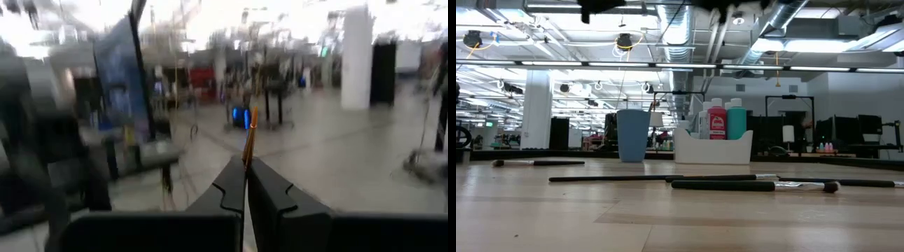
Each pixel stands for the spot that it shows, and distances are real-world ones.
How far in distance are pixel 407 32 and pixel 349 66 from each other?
0.898 meters

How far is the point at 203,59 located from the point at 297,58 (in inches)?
64.21

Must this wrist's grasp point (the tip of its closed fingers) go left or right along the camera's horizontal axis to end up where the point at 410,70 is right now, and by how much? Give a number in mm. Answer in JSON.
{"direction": "right", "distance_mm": 2801}

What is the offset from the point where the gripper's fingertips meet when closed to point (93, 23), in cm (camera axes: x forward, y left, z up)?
(324.1, 195.6, 155.8)

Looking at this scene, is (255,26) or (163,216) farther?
(255,26)

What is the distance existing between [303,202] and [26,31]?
4611 mm

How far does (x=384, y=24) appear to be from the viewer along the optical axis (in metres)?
3.341

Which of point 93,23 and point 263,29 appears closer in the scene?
point 93,23

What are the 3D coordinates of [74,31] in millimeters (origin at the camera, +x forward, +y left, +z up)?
(3374, 2252, 1426)

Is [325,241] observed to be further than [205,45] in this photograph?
No

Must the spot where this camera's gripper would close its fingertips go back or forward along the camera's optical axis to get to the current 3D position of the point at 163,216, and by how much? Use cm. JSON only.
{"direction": "back", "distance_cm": 7.4}

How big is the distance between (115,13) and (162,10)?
0.736 metres

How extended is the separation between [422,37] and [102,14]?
4.680 metres

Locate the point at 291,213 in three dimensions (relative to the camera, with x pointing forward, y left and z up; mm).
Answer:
(57, -17, -22)

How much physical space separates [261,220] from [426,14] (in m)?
4.539

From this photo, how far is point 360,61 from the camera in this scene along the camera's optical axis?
3399mm

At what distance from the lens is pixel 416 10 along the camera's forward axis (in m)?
3.222

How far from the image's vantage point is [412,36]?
330.7 centimetres

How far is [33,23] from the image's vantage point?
3.312 m

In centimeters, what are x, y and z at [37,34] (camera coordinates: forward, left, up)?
(334.8, 277.2, 138.2)

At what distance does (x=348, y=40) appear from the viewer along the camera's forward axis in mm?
3419

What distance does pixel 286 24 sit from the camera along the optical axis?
385.7 centimetres

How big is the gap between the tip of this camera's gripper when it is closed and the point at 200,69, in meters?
3.972

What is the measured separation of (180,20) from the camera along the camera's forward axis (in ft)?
12.286

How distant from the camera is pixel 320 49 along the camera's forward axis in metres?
3.909
